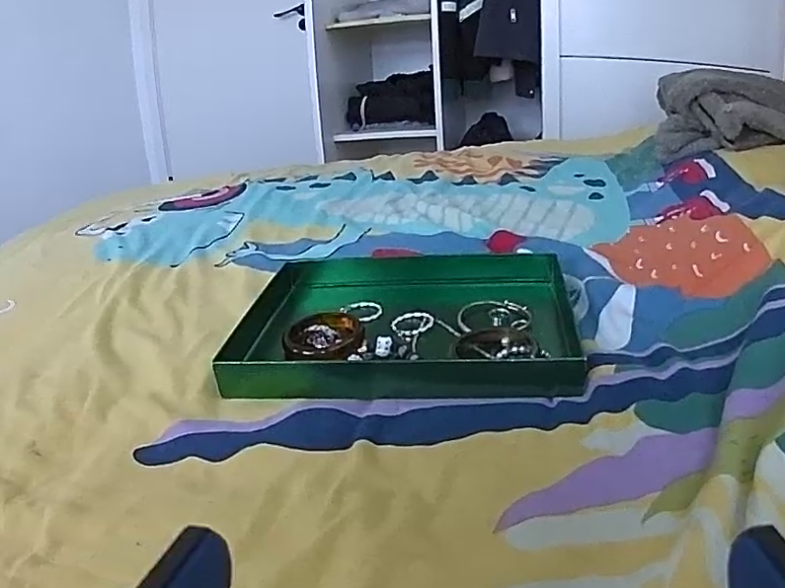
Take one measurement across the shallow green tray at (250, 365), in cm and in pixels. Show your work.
Physical size ≈ 31.7 cm
Edge pixels: (237, 328), (574, 325)
Size in the image = sqrt((574 - 237)^2 + (328 - 325)^2) = 337 px
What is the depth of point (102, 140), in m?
2.163
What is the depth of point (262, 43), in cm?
218.8
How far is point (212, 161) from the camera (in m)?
2.471
